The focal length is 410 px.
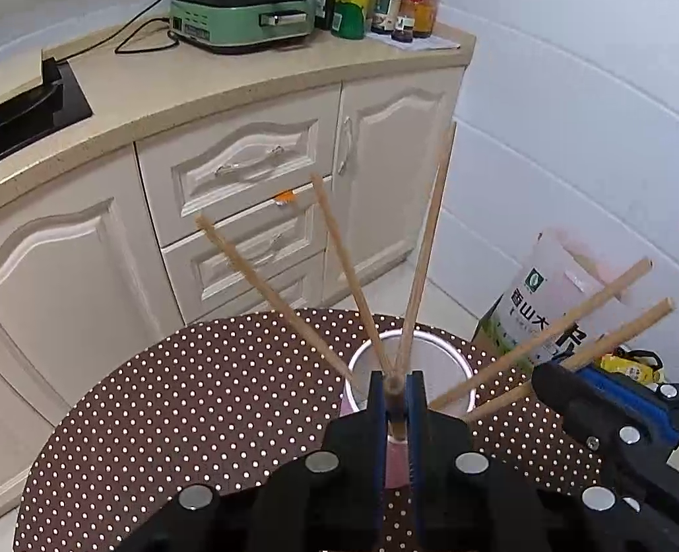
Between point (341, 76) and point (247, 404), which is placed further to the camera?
point (341, 76)

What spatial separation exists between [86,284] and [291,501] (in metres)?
0.674

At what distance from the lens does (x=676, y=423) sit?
0.092 meters

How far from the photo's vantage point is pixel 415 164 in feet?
3.469

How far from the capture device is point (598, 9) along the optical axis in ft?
1.907

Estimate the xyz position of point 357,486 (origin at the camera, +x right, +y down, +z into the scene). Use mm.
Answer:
(3, 42, 73)

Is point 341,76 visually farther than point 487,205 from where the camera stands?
No

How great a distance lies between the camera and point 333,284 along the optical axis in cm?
117.4

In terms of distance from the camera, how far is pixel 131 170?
54.0cm

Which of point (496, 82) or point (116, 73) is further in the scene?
point (496, 82)

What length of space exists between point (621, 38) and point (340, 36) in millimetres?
616

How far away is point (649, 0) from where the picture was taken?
1.583 ft

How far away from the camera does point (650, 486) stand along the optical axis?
73mm

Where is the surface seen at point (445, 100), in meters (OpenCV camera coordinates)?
(0.259, -0.453, 0.950)

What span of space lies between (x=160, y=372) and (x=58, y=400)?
22.27 inches

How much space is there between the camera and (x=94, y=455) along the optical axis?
27.3 centimetres

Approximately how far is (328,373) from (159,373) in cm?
15.4

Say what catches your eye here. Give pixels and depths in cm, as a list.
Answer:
- pink cup (447, 367): 25.3 cm
- round brown dotted table (183, 403): 31.9 cm
- green cooker (243, 10): 60.8 cm
